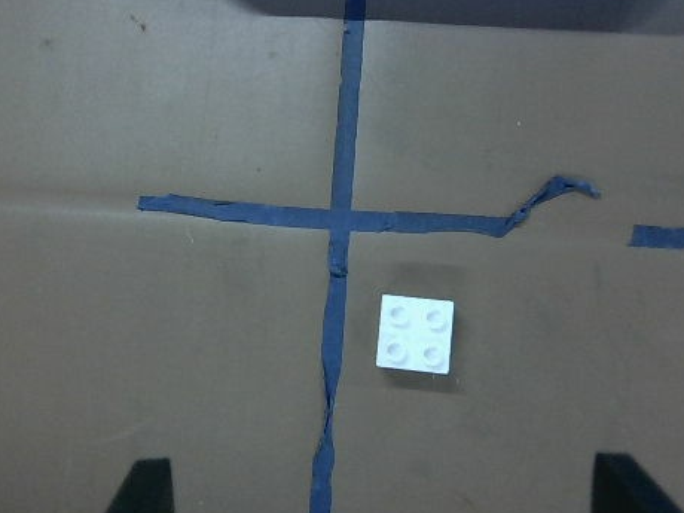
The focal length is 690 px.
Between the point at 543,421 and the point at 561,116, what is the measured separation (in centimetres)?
14.2

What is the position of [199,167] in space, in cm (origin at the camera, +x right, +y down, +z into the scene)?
(-7.1, -4.5, 34.1)

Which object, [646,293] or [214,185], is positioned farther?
[214,185]

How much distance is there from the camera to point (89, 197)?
34.5 centimetres

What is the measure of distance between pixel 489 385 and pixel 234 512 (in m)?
0.13

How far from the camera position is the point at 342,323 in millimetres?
328

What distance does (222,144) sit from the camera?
0.34 meters

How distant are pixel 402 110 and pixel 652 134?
4.60 inches

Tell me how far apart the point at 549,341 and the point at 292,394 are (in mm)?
122

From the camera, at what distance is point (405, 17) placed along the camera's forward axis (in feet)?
1.10

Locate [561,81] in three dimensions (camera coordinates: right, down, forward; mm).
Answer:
(105, -84, 325)

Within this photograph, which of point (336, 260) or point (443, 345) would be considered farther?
point (336, 260)

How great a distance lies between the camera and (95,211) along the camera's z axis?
1.131 feet

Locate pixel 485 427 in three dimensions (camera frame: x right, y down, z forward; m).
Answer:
(0.065, 0.078, 0.318)

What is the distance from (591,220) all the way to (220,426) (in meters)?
0.20

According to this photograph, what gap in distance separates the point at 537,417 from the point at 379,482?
3.06 inches

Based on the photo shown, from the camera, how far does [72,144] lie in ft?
1.14

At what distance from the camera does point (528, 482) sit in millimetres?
315

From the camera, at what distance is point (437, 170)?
32.9cm

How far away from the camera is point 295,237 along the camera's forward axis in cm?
33.4
